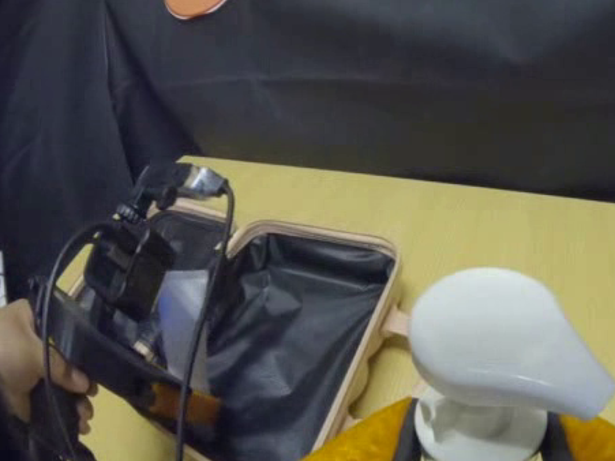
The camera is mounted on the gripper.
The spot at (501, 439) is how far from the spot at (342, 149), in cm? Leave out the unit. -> 73.2
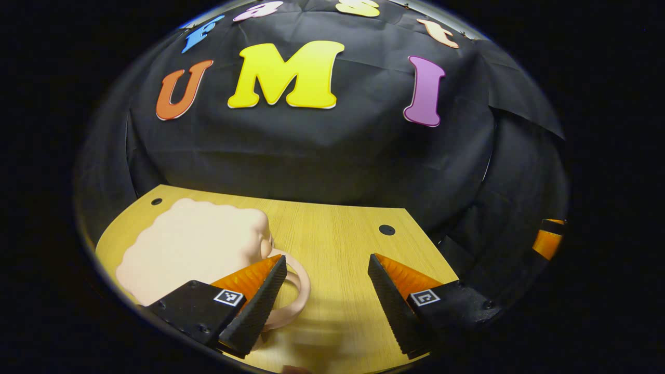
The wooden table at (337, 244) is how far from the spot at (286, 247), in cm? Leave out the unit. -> 12.2
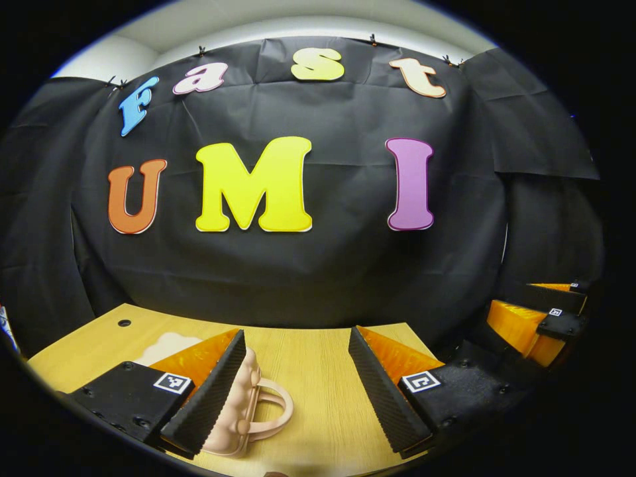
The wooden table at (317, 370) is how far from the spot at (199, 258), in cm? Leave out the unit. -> 45.1
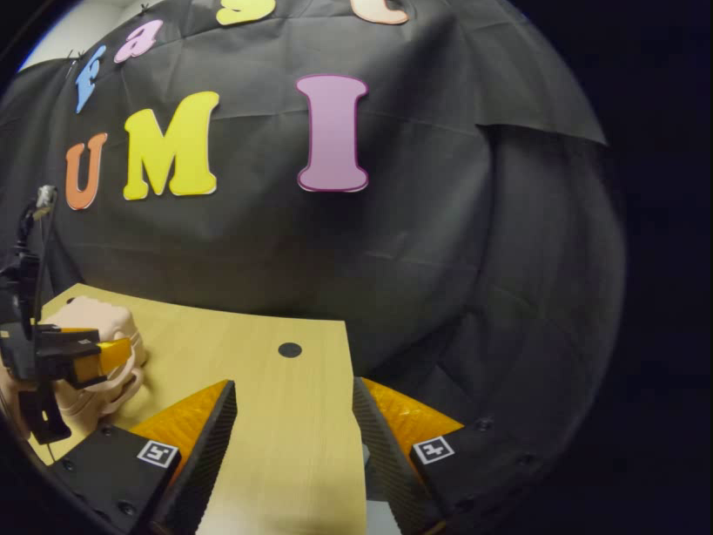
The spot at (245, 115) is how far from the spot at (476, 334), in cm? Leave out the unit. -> 95.7
